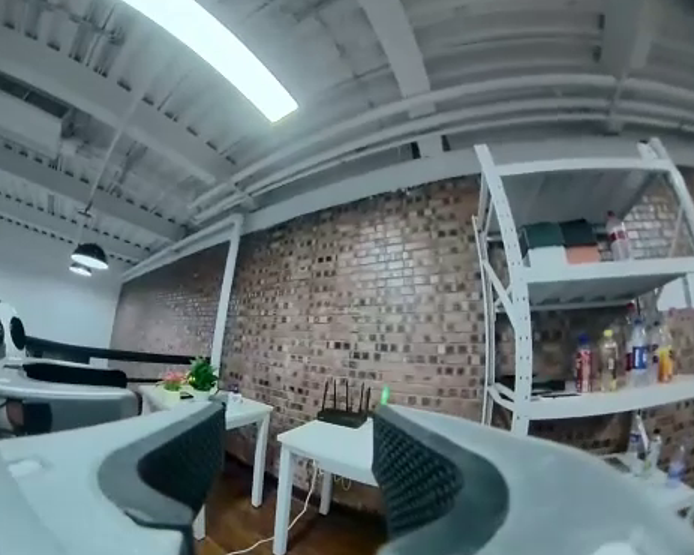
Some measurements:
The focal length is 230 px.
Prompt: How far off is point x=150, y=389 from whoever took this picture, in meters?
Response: 1.04 m

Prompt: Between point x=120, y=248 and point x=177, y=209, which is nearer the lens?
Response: point x=177, y=209

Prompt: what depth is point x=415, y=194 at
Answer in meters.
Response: 1.61 m

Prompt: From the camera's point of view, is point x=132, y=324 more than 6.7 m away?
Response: no

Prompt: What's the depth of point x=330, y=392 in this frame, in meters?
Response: 1.43 m

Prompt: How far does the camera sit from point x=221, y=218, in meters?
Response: 2.55 m

